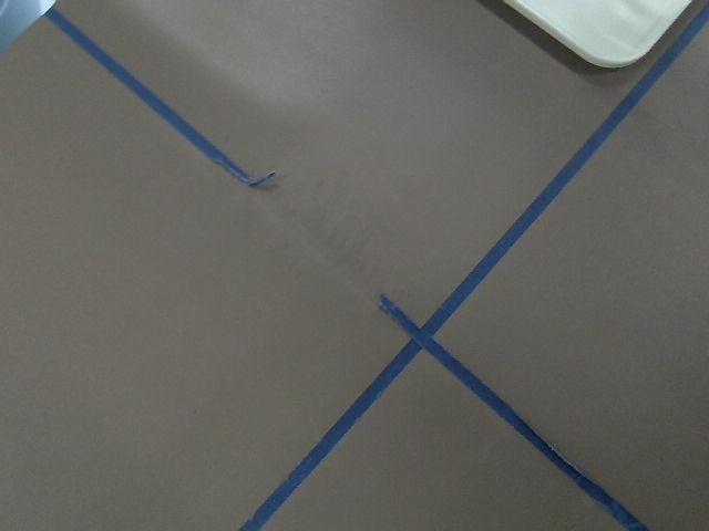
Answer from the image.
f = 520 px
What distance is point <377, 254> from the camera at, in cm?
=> About 37.1 cm.
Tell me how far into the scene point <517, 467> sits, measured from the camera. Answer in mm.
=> About 341 mm.
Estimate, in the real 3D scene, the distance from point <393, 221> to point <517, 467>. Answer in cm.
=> About 18.7 cm.
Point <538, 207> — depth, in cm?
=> About 37.5 cm.
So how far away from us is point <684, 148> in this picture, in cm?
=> About 38.1 cm.
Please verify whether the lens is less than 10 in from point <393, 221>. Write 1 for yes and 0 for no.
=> 0
